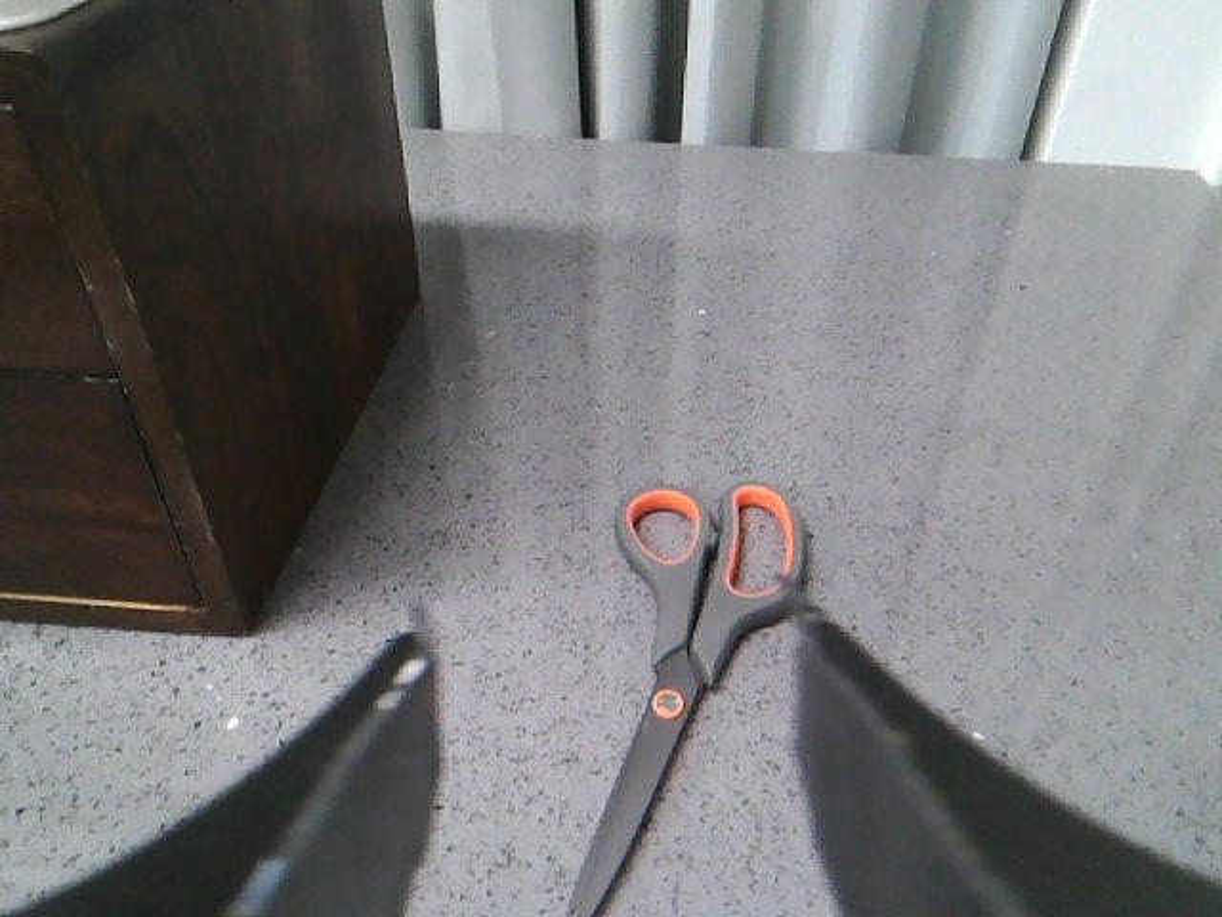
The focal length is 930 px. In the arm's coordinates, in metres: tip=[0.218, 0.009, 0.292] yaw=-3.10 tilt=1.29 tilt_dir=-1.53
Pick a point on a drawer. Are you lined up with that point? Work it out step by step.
Drawer: at (86, 535)
Where the gripper would land if lowered vertically: below the image
Gap right in the image: about -0.178 m
Gap up in the image: about 0.164 m
Image right, in the arm's axes = (cos(yaw), sin(yaw)) = (cos(-3.10), sin(-3.10)) = (-0.999, -0.042)
Image up, in the arm's axes = (-sin(yaw), cos(yaw)) = (0.042, -0.999)
Move = gap right * image right + gap up * image up = -0.178 * (-0.999, -0.042) + 0.164 * (0.042, -0.999) = (0.185, -0.156) m
Target = tip + move = (0.218, 0.009) + (0.185, -0.156) = (0.403, -0.147) m
Length of the move = sqrt(0.185^2 + (-0.156)^2) = 0.242 m
Lined up (within 0.02 m)? 0.242 >= 0.02, so no
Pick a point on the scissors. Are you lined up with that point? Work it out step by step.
Scissors: at (707, 610)
Where the gripper would land if lowered vertically: below the image
Gap right in the image: about 0.032 m
Gap up in the image: about 0.163 m
Image right, in the arm's axes = (cos(yaw), sin(yaw)) = (cos(-3.10), sin(-3.10)) = (-0.999, -0.042)
Image up, in the arm's axes = (-sin(yaw), cos(yaw)) = (0.042, -0.999)
Move = gap right * image right + gap up * image up = 0.032 * (-0.999, -0.042) + 0.163 * (0.042, -0.999) = (-0.025, -0.164) m
Target = tip + move = (0.218, 0.009) + (-0.025, -0.164) = (0.193, -0.155) m
Length of the move = sqrt((-0.025)^2 + (-0.164)^2) = 0.166 m
Lined up (within 0.02 m)? 0.166 >= 0.02, so no
